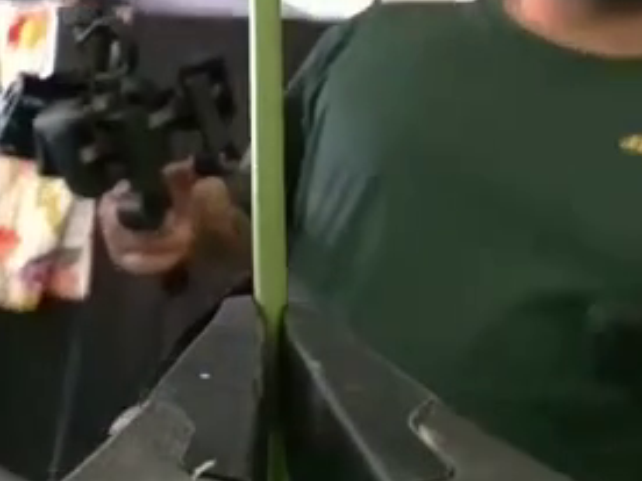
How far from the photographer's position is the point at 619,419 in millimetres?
593

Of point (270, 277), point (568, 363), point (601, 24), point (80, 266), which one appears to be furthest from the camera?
point (80, 266)

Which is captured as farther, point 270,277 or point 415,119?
point 415,119

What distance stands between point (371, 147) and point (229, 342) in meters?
0.58

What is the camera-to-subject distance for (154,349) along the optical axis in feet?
8.06

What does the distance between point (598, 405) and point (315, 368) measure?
55.8 centimetres

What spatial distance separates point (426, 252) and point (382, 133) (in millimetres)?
109

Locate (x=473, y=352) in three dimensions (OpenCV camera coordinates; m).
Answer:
(0.112, 0.084, 0.602)

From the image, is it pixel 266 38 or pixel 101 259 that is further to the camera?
pixel 101 259

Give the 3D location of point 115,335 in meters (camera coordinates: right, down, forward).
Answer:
(-0.702, 0.325, 2.504)

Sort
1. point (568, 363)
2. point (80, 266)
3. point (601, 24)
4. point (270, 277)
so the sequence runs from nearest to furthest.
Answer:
point (270, 277) → point (568, 363) → point (601, 24) → point (80, 266)

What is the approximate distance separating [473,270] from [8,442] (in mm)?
2549

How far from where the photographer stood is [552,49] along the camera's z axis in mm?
659

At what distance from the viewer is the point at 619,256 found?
59.7cm

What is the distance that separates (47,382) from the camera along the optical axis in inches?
102.72

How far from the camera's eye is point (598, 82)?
64.5cm

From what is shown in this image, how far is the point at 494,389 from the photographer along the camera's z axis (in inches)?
23.56

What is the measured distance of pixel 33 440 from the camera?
8.694ft

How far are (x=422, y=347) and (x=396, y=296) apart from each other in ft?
0.15

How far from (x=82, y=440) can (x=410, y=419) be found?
2737mm

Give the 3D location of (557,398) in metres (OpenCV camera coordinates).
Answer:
(0.171, 0.116, 0.594)

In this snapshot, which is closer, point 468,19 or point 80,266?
point 468,19

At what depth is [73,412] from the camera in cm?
258.7
